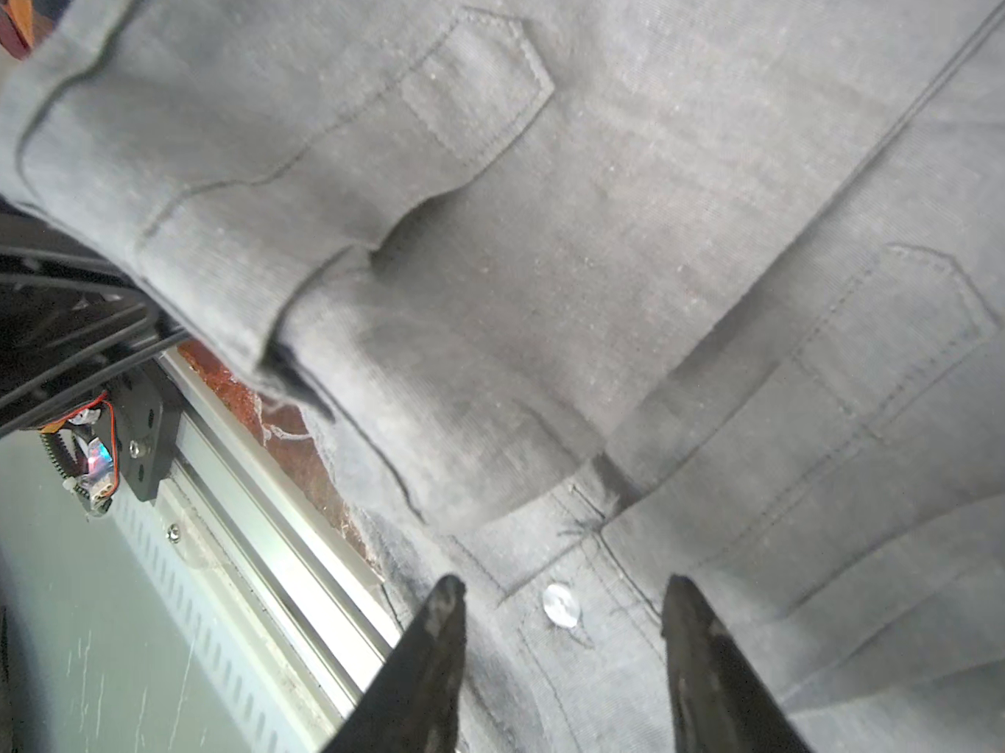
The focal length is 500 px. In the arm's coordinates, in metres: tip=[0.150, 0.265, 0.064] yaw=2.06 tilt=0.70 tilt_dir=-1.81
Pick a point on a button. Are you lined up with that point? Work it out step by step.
Button: at (559, 601)
Going straight down, the gripper lands at: (632, 524)
Offset right in the picture: about -0.022 m
Offset up in the picture: about -0.026 m
Picture right, in the arm's axes = (cos(yaw), sin(yaw)) = (cos(2.06), sin(2.06)) = (-0.470, 0.883)
Picture up, in the arm's axes = (-sin(yaw), cos(yaw)) = (-0.883, -0.470)
Move = offset right * picture right + offset up * picture up = -0.022 * (-0.470, 0.883) + (-0.026) * (-0.883, -0.470) = (0.033, -0.007) m
Target = tip + move = (0.150, 0.265) + (0.033, -0.007) = (0.183, 0.258) m
Length of the move = sqrt(0.033^2 + (-0.007)^2) = 0.034 m
Lined up (within 0.02 m)? 0.034 >= 0.02, so no
